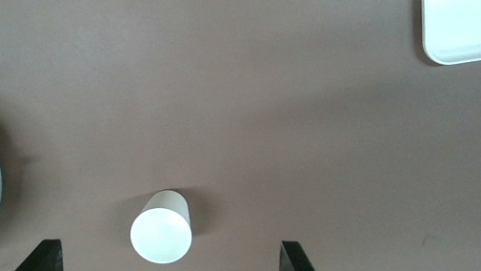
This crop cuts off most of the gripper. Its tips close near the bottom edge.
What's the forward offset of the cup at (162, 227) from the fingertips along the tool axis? That'd be 28.3 centimeters.
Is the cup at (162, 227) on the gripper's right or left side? I'm going with left.
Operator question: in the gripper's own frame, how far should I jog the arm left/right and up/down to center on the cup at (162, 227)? Go 3.0 centimeters left and 9.3 centimeters down.
